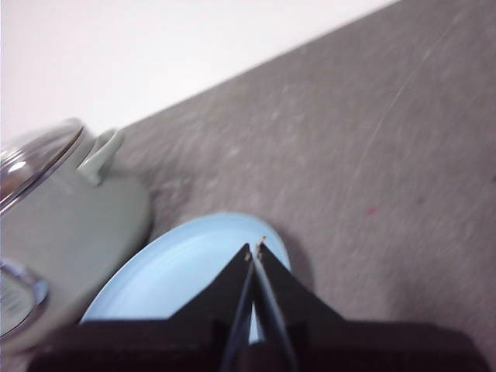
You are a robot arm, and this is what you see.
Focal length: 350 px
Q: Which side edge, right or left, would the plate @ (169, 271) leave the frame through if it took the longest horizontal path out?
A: right
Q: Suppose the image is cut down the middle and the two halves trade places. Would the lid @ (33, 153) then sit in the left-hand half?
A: no
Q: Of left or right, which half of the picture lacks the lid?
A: right
